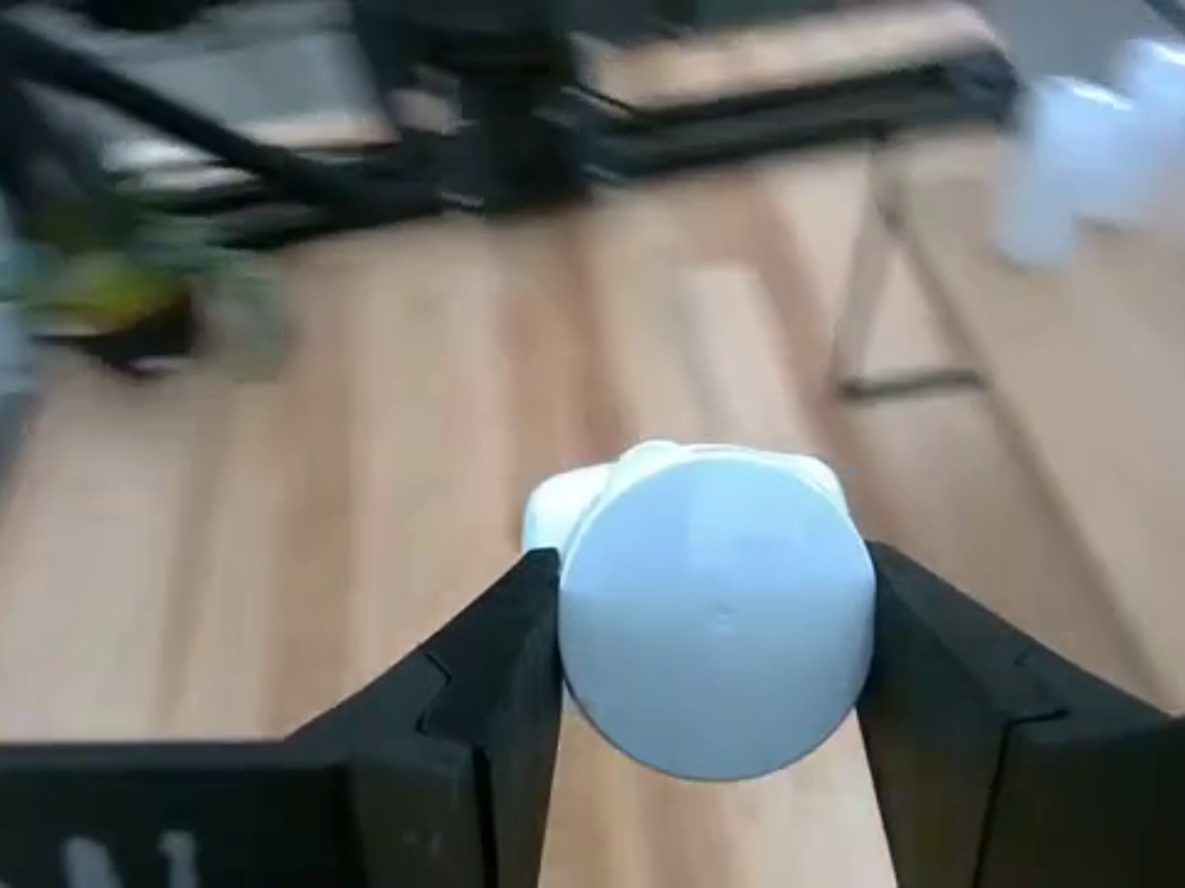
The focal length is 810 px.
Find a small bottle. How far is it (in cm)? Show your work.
Pixel: (1075, 112)
Endpoints: (1012, 157), (1093, 188)
Size in the image = √((1093 − 1012)² + (188 − 157)²) = 87 px
True size ≈ 3.2 cm
Distance from the camera = focal length × true size / size in the image = 810 × 3.2 / 87 = 29.8 cm
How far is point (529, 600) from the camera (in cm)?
8.8
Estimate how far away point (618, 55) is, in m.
0.755
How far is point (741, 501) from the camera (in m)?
0.091
